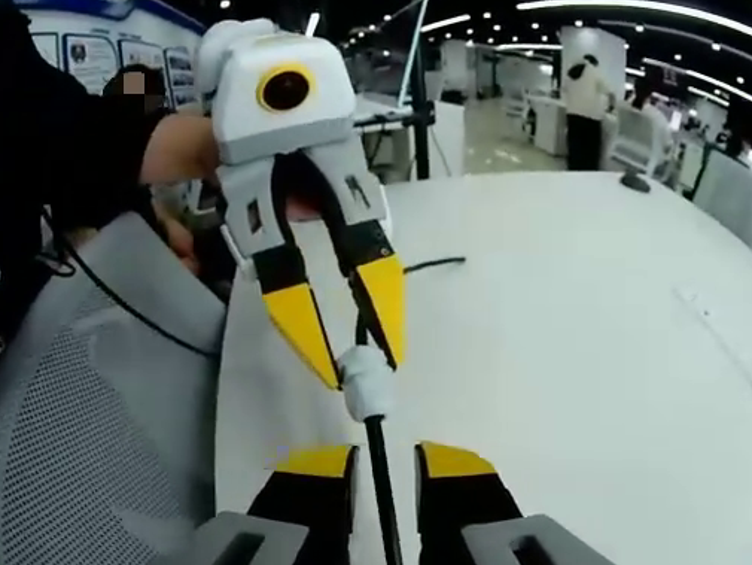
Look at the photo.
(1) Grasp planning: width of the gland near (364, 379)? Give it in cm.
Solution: 2.3
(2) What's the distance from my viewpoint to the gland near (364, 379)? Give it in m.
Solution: 0.130
